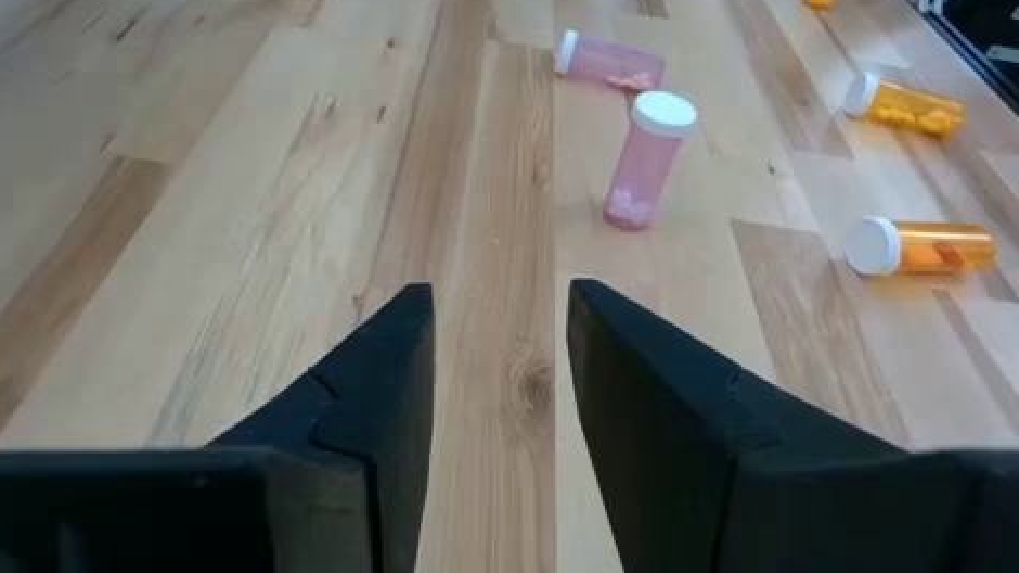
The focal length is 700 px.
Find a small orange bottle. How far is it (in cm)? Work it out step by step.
Location: (903, 107)
Edge pixels: (849, 92), (963, 118)
Apparent span = sqrt((963 - 849)^2 + (118 - 92)^2) = 117 px
True span: about 6.8 cm
Distance = focal length * true span / apparent span = 700 * 6.8 / 117 = 40.7 cm
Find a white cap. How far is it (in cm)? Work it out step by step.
Location: (874, 239)
Edge pixels: (873, 218), (873, 274)
Apparent span = 274 - 218 = 56 px
True span: about 2.6 cm
Distance = focal length * true span / apparent span = 700 * 2.6 / 56 = 32.5 cm
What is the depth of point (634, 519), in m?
0.081
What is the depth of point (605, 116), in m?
0.405
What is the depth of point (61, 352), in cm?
24.1
